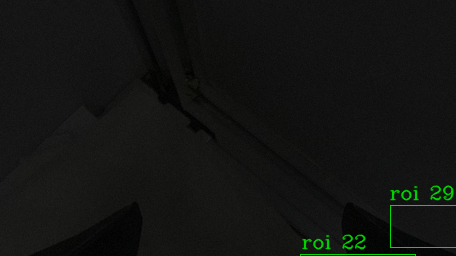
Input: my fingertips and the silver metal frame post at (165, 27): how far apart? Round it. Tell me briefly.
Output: Around 0.11 m, I'd say.
